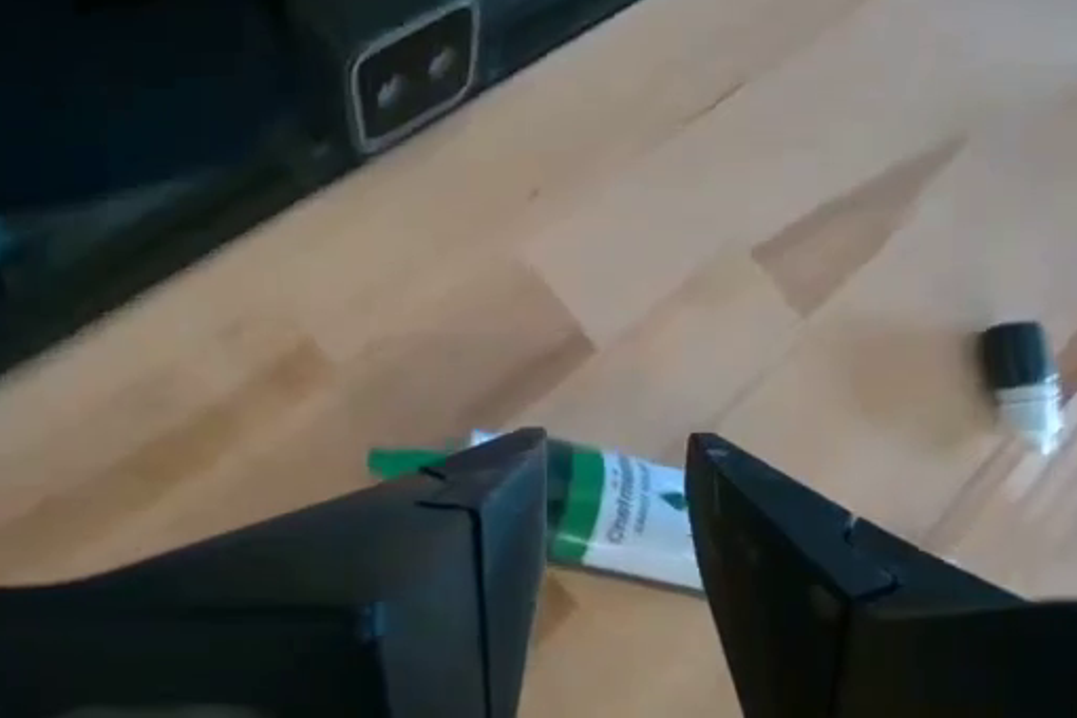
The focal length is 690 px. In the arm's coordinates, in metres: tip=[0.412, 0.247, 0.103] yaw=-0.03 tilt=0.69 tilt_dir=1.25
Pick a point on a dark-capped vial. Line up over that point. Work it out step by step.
Dark-capped vial: at (1018, 372)
Where the gripper would land: (517, 500)
Gap right in the picture ≈ 0.180 m
Gap up in the picture ≈ 0.047 m
Picture right, in the arm's axes = (cos(yaw), sin(yaw)) = (cos(-0.03), sin(-0.03)) = (1.000, -0.030)
Picture up, in the arm's axes = (-sin(yaw), cos(yaw)) = (0.030, 1.000)
Move = gap right * picture right + gap up * picture up = 0.180 * (1.000, -0.030) + 0.047 * (0.030, 1.000) = (0.181, 0.042) m
New position = tip + move = (0.412, 0.247) + (0.181, 0.042) = (0.593, 0.289) m
Length of the move = sqrt(0.181^2 + 0.042^2) = 0.186 m
Lined up before the move (within 0.02 m)? 0.186 >= 0.02, so no
